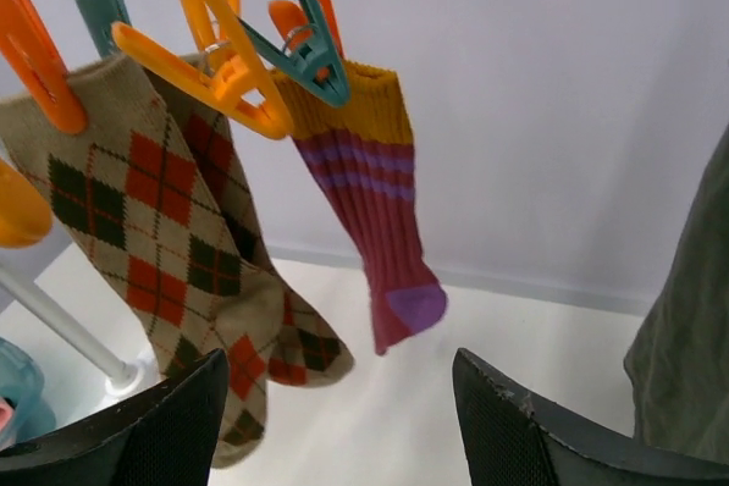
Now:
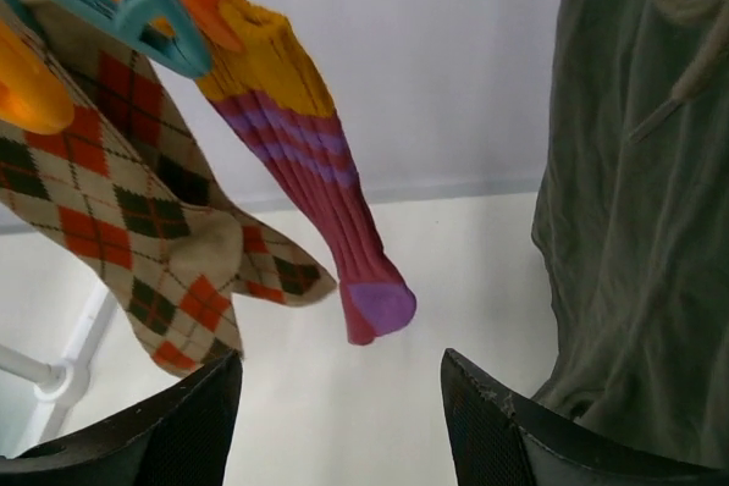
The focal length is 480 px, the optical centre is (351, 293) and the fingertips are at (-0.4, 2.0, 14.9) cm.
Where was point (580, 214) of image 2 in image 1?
[688, 363]
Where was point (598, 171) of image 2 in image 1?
[721, 328]
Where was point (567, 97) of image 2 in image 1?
[699, 244]
